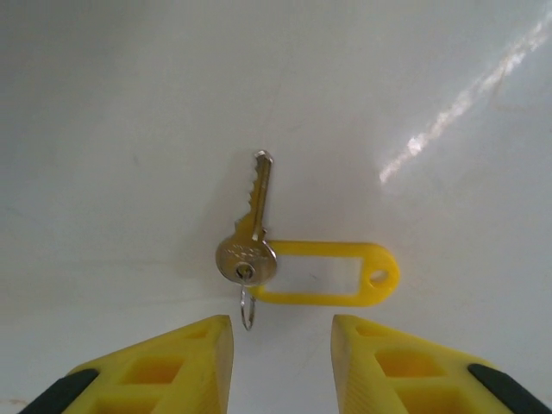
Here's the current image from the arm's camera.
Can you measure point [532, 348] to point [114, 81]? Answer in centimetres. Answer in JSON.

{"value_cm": 15.8}

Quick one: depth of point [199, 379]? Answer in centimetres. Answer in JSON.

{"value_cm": 6.2}

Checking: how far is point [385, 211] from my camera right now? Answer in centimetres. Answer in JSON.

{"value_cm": 9.5}

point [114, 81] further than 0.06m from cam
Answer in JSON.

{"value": true}

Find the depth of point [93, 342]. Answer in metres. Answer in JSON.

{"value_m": 0.123}

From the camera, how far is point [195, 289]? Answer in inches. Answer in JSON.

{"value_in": 4.3}

